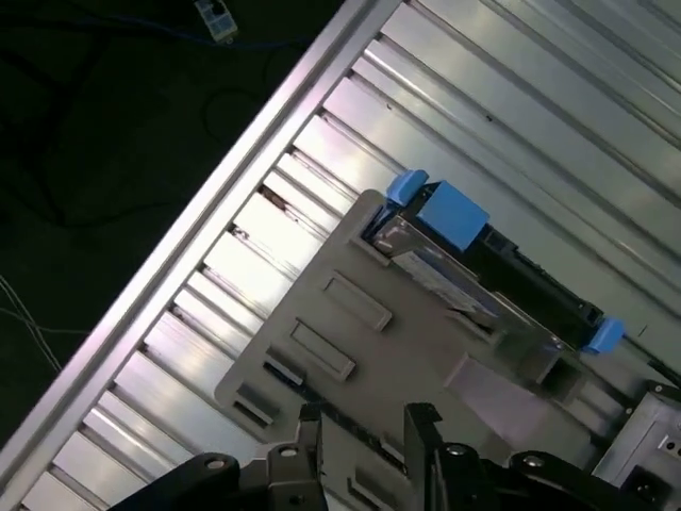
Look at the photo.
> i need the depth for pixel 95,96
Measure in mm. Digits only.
1171
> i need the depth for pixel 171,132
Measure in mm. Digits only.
1178
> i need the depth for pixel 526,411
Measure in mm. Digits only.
204
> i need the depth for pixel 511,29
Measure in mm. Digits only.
347
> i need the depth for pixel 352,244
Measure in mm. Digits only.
332
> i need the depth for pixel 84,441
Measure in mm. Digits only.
333
